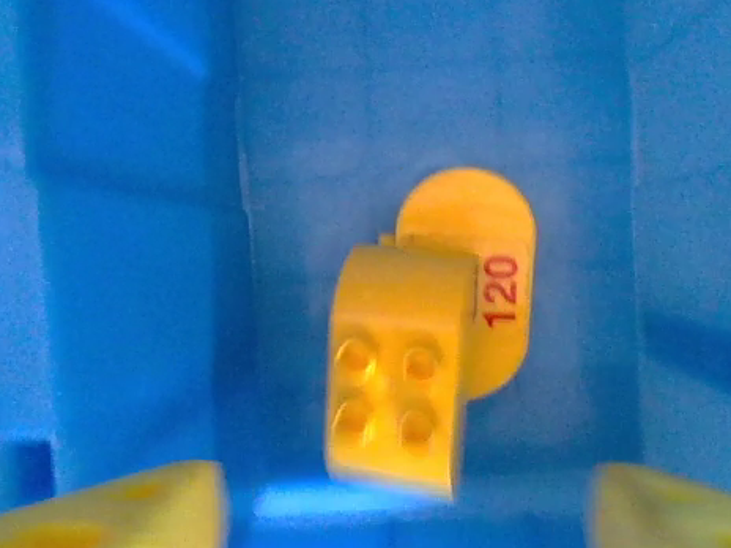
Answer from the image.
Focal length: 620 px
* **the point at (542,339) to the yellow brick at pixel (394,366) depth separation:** 55 mm
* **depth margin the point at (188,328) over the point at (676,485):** 71 mm
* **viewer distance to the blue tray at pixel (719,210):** 142 mm
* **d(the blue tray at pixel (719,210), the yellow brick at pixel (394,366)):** 85 mm
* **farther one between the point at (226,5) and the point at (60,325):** the point at (226,5)
